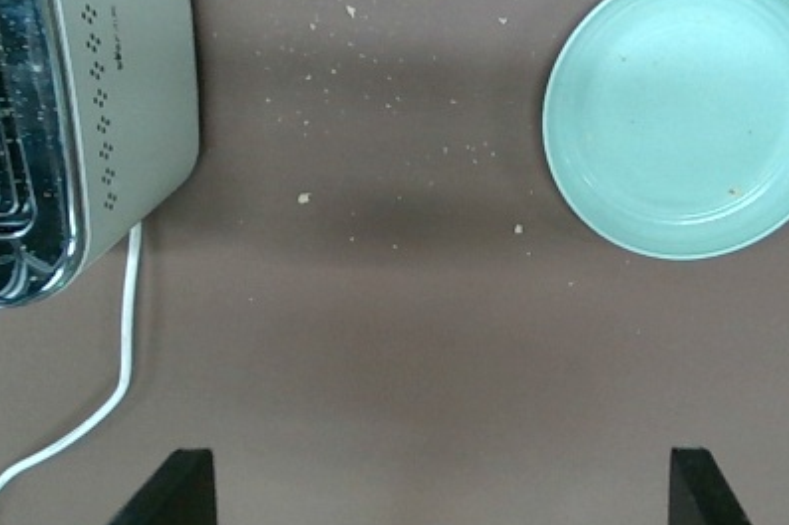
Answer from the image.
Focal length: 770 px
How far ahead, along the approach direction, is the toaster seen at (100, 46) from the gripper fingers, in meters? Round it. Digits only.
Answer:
0.21
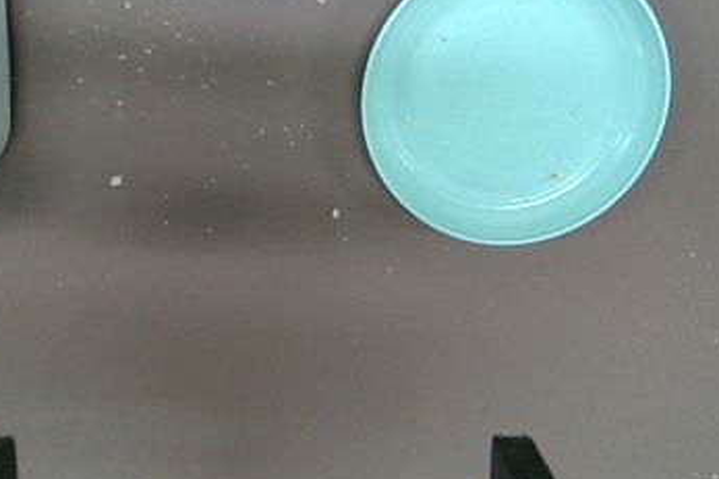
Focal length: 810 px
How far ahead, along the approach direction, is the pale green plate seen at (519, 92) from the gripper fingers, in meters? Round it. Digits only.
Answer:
0.38
